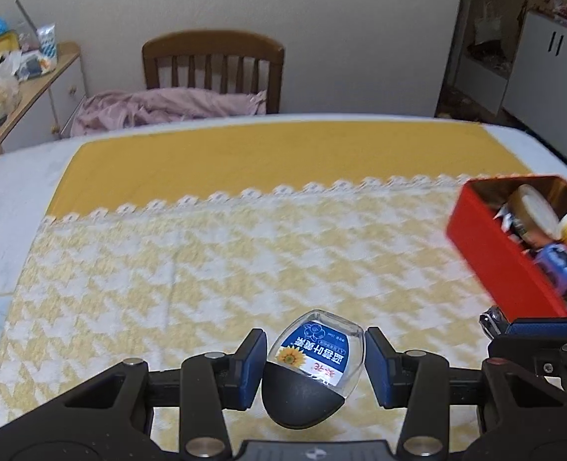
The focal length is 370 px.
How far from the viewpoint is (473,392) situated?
86 mm

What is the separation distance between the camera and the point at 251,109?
2.887ft

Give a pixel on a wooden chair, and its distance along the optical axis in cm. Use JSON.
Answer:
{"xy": [213, 44], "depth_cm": 97.3}

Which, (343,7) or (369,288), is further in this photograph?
(343,7)

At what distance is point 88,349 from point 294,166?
0.311 meters

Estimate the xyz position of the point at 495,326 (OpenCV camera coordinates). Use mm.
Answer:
(107, 48, 161)

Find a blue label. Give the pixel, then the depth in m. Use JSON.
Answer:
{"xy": [313, 372], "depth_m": 0.139}

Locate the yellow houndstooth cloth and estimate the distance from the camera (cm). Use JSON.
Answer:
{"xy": [219, 265], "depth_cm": 33.0}

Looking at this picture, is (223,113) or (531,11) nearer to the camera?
(223,113)

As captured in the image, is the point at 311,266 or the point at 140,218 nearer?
the point at 311,266

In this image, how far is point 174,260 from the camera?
0.330 meters

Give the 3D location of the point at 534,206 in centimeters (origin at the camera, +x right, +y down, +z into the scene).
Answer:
(27.8, -3.0, 34.5)

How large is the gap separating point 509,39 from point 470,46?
0.350 m

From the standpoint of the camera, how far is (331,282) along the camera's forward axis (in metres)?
0.318

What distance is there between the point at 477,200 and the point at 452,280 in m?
0.080

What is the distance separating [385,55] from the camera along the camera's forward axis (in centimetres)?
117.4

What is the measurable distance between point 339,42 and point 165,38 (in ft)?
1.835

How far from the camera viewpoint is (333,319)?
156mm

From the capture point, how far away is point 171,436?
0.697 ft

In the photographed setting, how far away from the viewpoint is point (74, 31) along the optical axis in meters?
0.888
